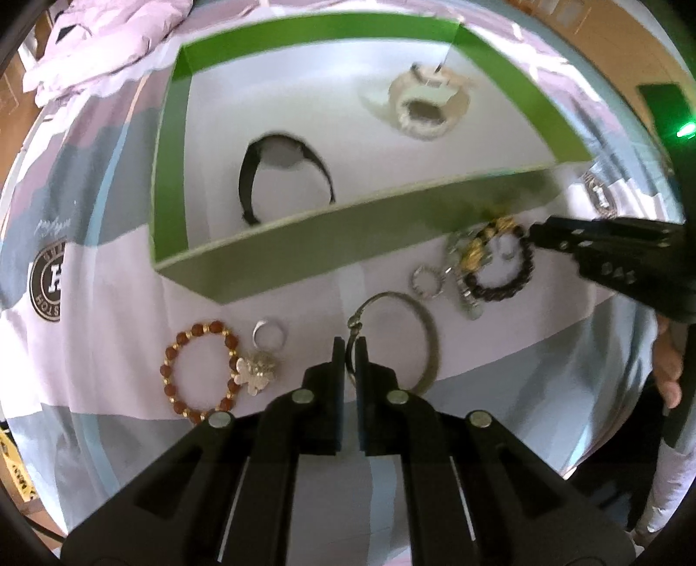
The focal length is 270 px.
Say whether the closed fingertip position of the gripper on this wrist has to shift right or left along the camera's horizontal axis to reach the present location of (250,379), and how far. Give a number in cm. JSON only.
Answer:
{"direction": "left", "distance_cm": 5.0}

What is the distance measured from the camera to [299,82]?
19.6 centimetres

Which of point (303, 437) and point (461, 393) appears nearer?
point (303, 437)

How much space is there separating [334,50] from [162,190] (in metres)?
0.203

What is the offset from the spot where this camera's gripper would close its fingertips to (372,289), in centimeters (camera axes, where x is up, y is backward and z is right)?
(2.8, -2.1, 1.4)

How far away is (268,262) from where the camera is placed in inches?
4.25

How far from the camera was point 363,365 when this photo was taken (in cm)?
9.8

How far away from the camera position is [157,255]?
0.078 metres

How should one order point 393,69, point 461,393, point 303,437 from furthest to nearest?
1. point 393,69
2. point 461,393
3. point 303,437

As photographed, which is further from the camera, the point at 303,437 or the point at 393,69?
the point at 393,69

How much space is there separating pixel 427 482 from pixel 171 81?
21.7 centimetres

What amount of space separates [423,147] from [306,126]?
9.1 centimetres

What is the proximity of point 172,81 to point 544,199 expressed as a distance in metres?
0.276

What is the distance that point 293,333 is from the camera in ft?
0.466

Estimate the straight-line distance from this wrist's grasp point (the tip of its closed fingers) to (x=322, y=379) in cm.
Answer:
4.2

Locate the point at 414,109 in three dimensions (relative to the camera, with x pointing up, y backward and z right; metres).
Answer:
(0.130, -0.174, 0.052)

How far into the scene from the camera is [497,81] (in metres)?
0.169

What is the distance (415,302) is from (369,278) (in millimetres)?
31

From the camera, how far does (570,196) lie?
174 mm

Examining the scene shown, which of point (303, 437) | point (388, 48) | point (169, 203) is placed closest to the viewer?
point (303, 437)

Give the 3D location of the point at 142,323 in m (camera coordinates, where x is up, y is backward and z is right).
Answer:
(-0.029, -0.132, -0.130)

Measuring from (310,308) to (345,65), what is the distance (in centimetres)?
22.9

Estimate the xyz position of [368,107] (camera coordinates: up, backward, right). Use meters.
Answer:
(0.141, -0.191, 0.017)

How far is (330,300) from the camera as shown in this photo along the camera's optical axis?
0.148 meters

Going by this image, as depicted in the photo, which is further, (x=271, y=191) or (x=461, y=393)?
(x=271, y=191)

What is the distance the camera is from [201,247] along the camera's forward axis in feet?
0.256

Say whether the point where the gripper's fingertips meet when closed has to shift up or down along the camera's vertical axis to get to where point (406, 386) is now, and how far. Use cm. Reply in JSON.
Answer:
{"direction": "down", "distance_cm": 2.6}
